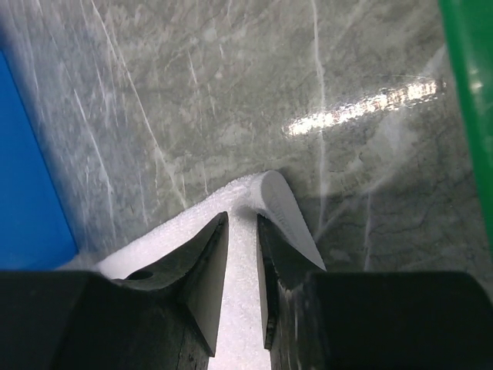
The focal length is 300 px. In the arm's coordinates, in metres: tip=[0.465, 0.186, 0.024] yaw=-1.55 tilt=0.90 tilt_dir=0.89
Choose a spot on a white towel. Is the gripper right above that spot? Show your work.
White towel: at (264, 193)
Spot straight below the gripper: (246, 219)
Gap right in the picture: about 0.014 m
Gap up in the picture: about 0.019 m
Picture right, in the arm's axes = (cos(yaw), sin(yaw)) = (cos(-1.55), sin(-1.55)) = (0.021, -1.000)
Picture up, in the arm's axes = (-sin(yaw), cos(yaw)) = (1.000, 0.021)
Move = gap right * picture right + gap up * picture up = 0.014 * (0.021, -1.000) + 0.019 * (1.000, 0.021) = (0.019, -0.014) m
Target = tip + move = (0.465, 0.186) + (0.019, -0.014) = (0.484, 0.172) m
Length of the move = sqrt(0.019^2 + (-0.014)^2) = 0.024 m
Lined up (within 0.02 m)? 0.024 >= 0.02, so no
